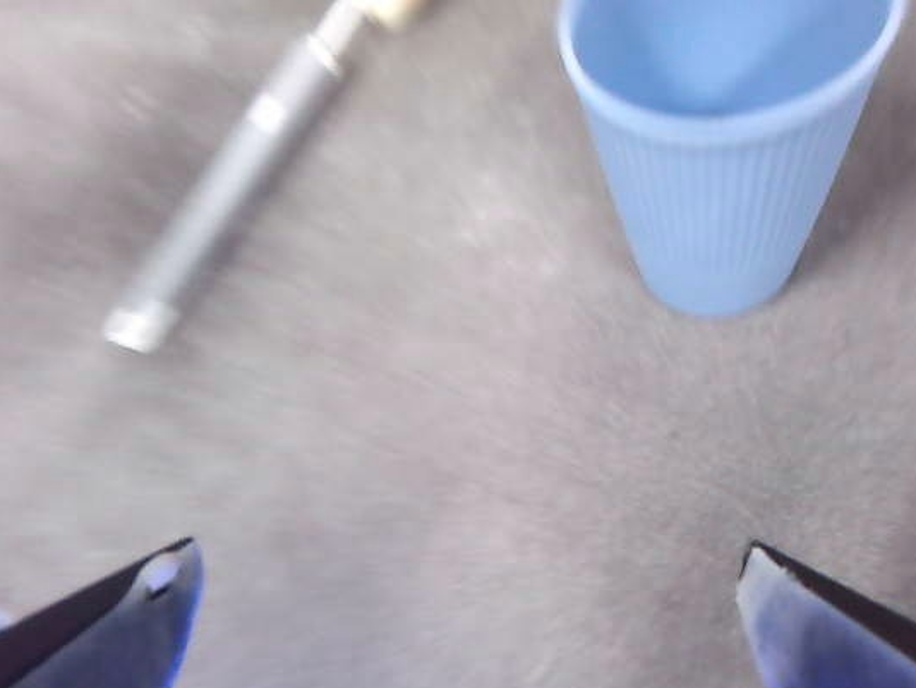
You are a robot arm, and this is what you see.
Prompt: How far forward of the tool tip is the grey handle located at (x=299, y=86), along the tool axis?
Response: 28.2cm

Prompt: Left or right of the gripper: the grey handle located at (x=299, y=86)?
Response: left

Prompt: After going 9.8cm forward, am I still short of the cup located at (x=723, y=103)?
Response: yes

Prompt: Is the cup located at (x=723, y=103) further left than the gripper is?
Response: no

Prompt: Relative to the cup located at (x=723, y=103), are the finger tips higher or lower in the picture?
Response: lower

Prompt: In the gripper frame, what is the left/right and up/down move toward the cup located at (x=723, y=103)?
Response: 8.6cm to the right, 7.4cm up

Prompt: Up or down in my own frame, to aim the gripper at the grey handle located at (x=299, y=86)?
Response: up

